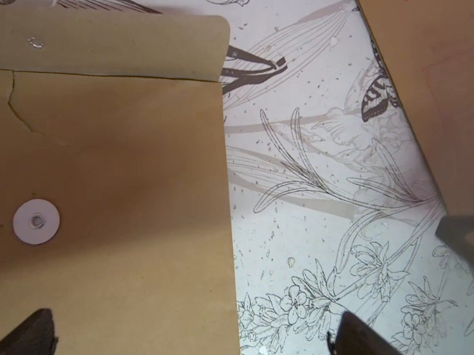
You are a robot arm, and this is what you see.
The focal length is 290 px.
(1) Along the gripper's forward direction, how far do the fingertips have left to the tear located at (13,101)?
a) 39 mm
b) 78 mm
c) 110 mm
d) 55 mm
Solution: c
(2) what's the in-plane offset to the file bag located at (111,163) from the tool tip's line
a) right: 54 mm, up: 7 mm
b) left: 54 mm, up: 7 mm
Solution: b
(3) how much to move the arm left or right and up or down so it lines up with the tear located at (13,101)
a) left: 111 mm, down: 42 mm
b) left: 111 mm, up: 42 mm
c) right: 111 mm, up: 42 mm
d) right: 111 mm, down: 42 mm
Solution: b
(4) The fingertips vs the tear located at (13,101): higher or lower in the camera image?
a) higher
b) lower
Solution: b
